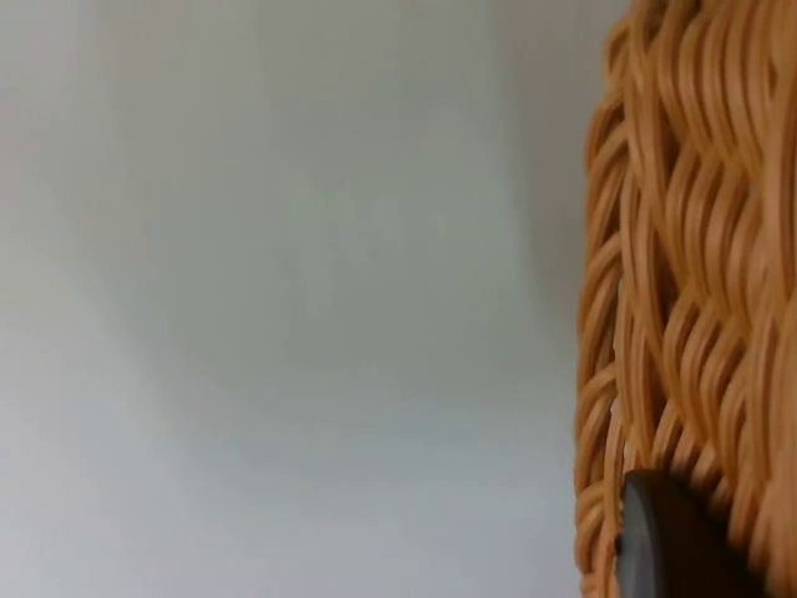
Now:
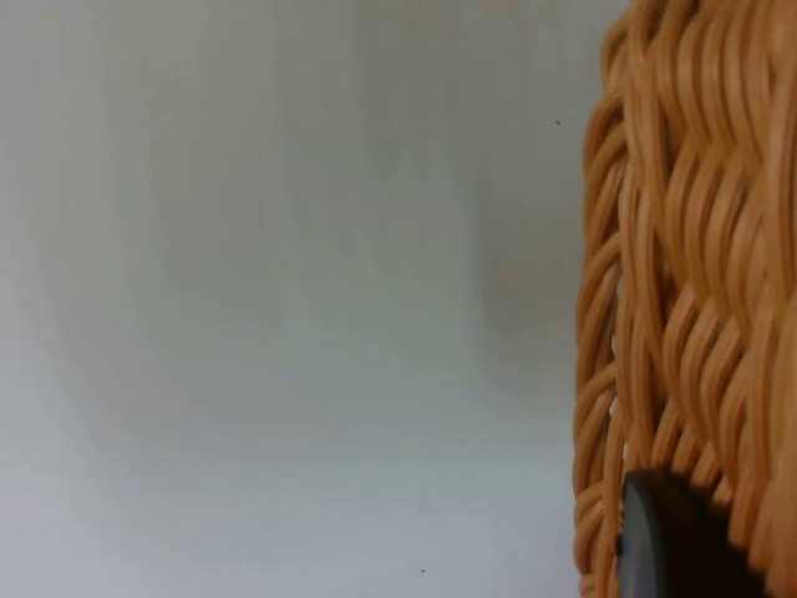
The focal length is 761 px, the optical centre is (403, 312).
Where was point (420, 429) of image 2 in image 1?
[373, 477]
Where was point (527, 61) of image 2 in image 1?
[433, 112]
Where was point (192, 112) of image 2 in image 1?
[86, 240]
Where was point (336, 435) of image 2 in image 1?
[287, 494]
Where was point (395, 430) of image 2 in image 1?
[347, 482]
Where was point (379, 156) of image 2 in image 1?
[284, 238]
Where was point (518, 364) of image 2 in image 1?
[472, 402]
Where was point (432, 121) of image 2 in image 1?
[336, 194]
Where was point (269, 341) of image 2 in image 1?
[203, 424]
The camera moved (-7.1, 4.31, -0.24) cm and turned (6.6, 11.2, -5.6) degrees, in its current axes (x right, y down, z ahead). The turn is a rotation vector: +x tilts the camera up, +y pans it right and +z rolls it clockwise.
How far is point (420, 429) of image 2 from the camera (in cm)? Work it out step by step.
In image 1: (373, 477)
Lens distortion: small
Corrected for the turn = (373, 477) rotated by (-6.6, -11.2, 5.6) degrees = (196, 567)
Shift in x = 196 - 420 = -224 px
Pixels from centre = 196 - 403 = -207 px
Depth = (focal length * move right - pixels from centre * move ahead) / shift = (761 * (-7.1) - (-207) * (-0.24)) / (-224) = (-5403.1 - 49.68) / (-224) = -5452.78 / (-224) = 24.3 cm
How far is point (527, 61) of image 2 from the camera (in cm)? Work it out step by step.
In image 1: (433, 112)
Lens distortion: small
Corrected for the turn = (433, 112) rotated by (-6.6, -11.2, 5.6) degrees = (299, 199)
Shift in x = 299 - 527 = -228 px
Pixels from centre = 299 - 403 = -104 px
Depth = (focal length * move right - pixels from centre * move ahead) / shift = (761 * (-7.1) - (-104) * (-0.24)) / (-228) = (-5403.1 - 24.96) / (-228) = -5428.06 / (-228) = 23.8 cm
